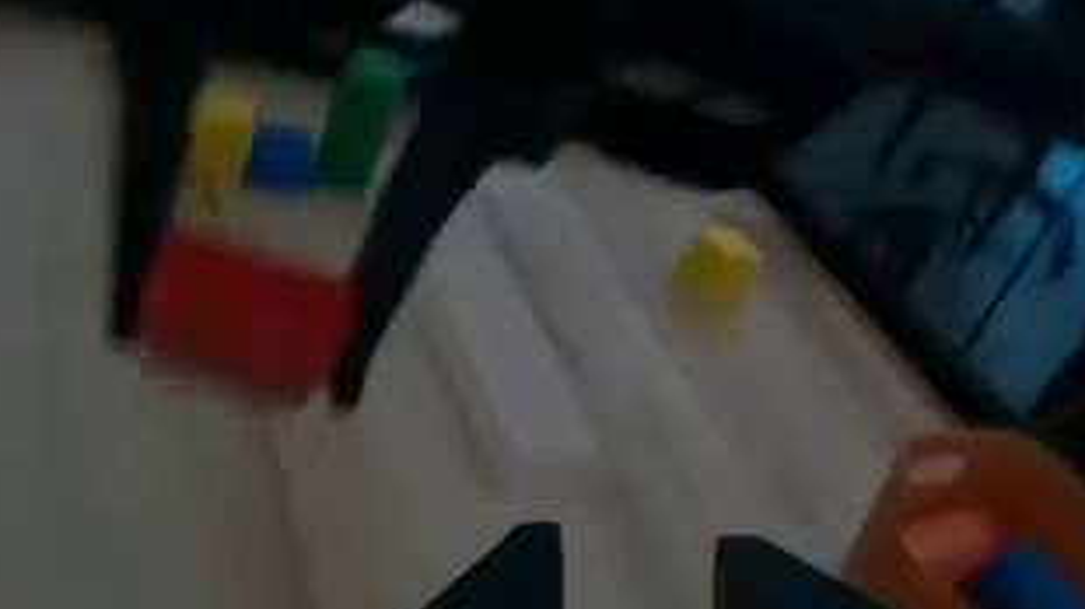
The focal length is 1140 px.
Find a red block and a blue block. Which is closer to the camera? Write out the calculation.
Red block: at (246, 316), depth: about 17.3 cm
Blue block: at (1027, 593), depth: about 44.6 cm
Comparison: 17.3 < 44.6
Closer to the camera: red block
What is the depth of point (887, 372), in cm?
63.2
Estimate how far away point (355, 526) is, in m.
0.37
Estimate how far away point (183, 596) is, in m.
0.32
